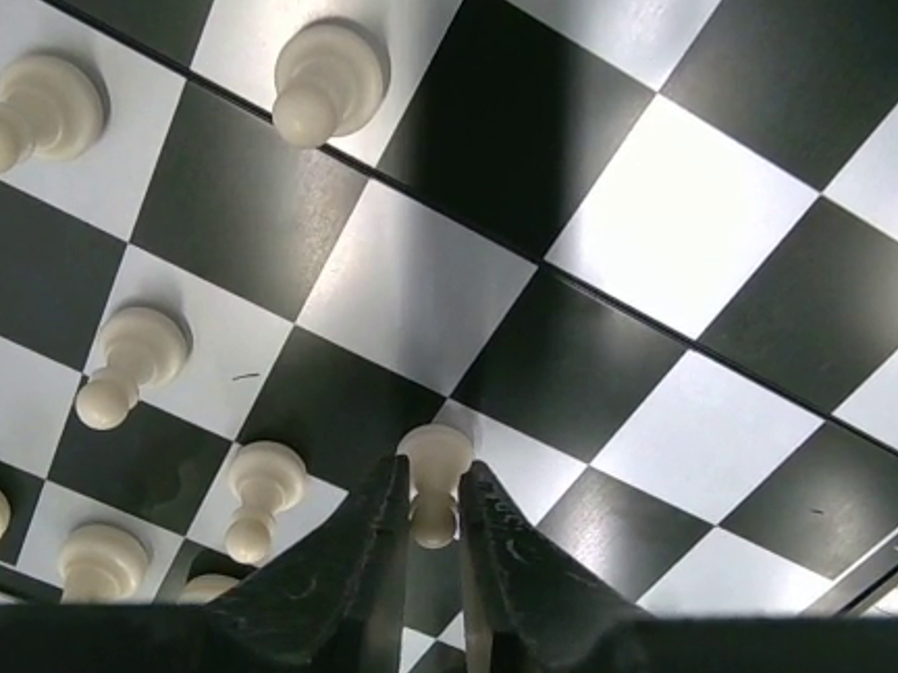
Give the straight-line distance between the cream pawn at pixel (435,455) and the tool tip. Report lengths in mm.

roughly 4 millimetres

